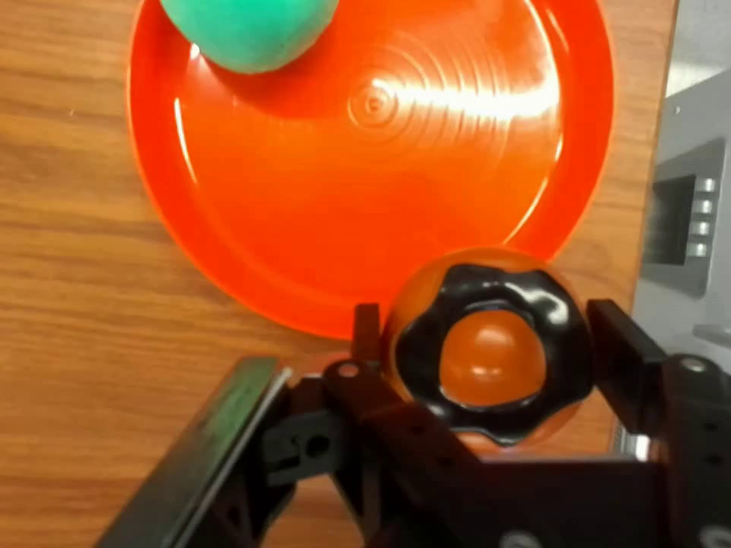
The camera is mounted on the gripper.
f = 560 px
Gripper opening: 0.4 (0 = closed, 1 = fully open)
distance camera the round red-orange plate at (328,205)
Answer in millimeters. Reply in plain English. I'd estimate 240 mm.
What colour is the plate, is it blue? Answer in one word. Orange
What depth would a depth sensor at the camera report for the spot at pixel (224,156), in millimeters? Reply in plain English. 236 mm from the camera.
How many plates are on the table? There is one plate on the table.
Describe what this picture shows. A gripper holds a shiny orange and black object beside a red-orange plate with a green item on it, all on a wooden surface.
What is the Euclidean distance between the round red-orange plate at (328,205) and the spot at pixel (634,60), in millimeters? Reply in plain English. Close to 147 mm.
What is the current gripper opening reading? It reads 0.4.
